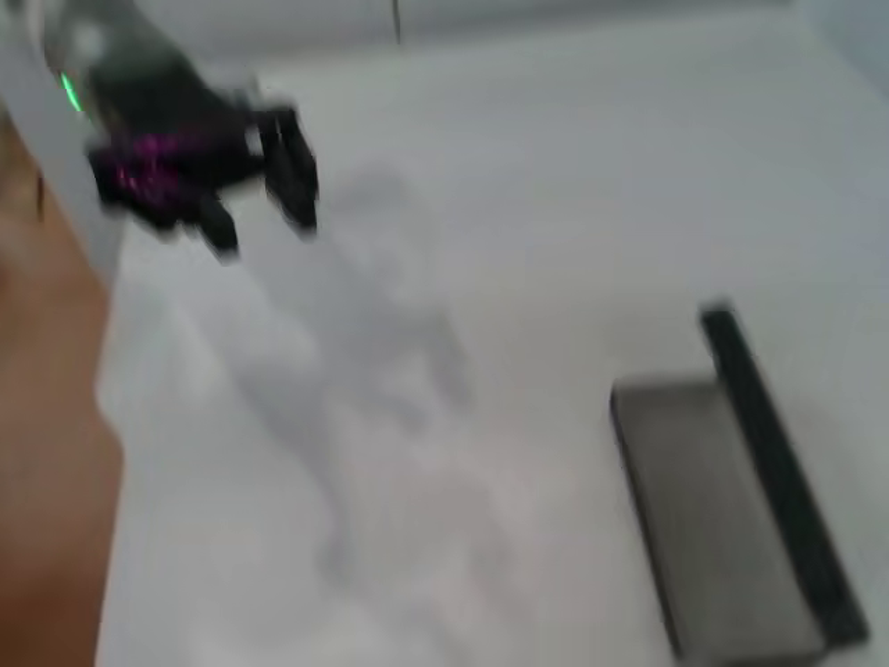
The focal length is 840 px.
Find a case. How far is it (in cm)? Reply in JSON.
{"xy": [736, 516], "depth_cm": 42.3}
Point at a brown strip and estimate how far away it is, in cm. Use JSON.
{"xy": [42, 460], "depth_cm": 128.5}
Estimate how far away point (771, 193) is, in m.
0.601
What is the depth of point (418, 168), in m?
0.644
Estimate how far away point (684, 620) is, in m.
0.389
